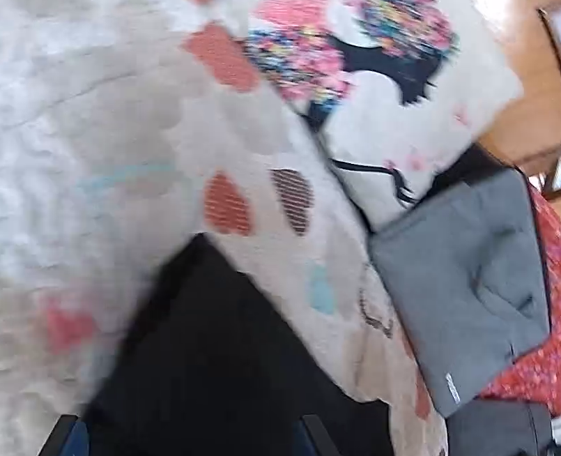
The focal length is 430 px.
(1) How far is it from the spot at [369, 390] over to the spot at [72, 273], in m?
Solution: 0.372 meters
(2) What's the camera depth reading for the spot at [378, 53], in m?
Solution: 0.478 meters
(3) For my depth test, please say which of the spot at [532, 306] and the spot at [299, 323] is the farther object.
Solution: the spot at [532, 306]
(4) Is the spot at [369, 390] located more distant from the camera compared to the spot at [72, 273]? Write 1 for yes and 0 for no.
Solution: 1
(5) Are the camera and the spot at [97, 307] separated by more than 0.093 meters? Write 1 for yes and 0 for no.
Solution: 1
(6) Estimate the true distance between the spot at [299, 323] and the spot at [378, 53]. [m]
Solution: 0.331 meters
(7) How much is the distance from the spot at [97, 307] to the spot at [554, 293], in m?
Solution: 0.775 meters
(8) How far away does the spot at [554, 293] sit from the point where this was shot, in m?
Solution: 0.672 meters
